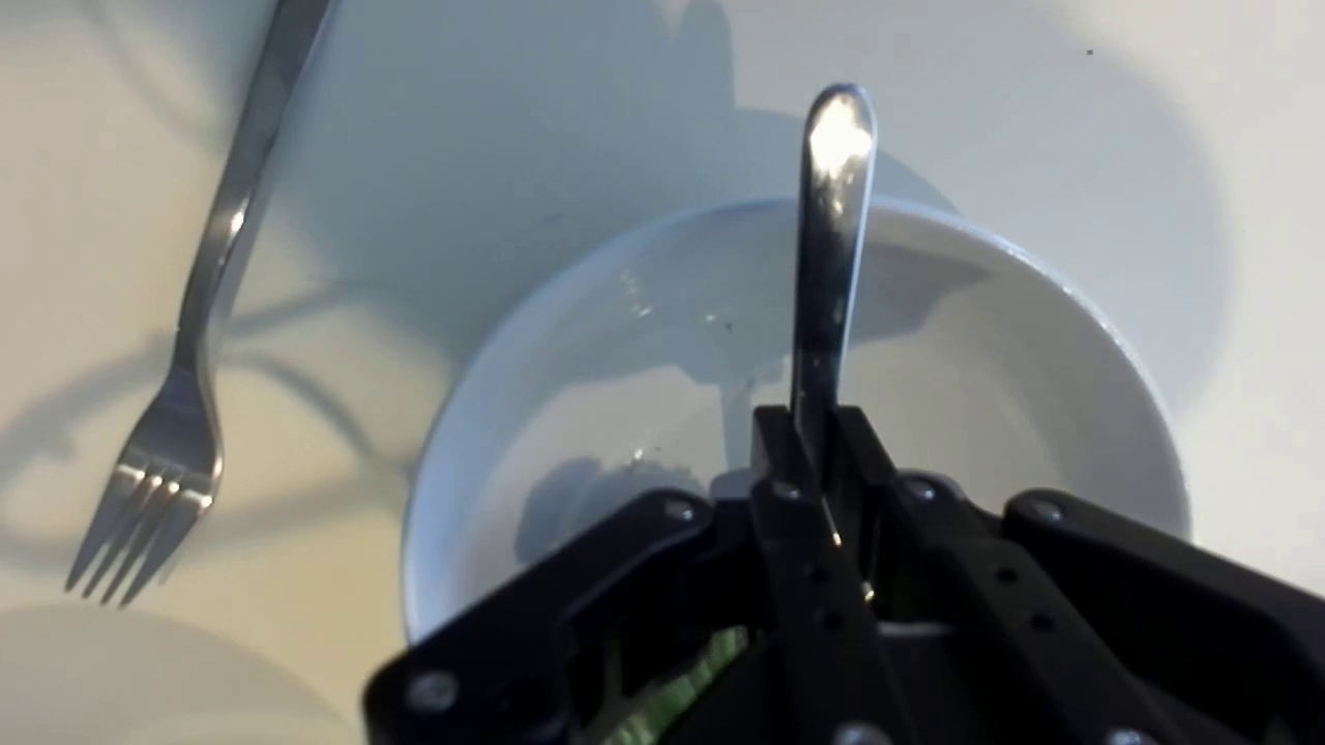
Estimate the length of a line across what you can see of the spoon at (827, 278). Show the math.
Actual size ~ 1.2 cm
Edge pixels: (797, 275), (856, 282)
Size in pixels = sqrt((856 - 797)**2 + (282 - 275)**2) = 59 px
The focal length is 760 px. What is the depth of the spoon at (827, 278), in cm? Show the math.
Depth = focal length * actual size / size in pixels = 760 * 1.2 / 59 = 15.5 cm
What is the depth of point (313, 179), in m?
0.211
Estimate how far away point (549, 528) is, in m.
0.218
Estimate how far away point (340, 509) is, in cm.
22.5
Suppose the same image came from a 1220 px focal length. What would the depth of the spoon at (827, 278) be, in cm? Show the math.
Depth = focal length * actual size / size in pixels = 1220 * 1.2 / 59 = 24.8 cm
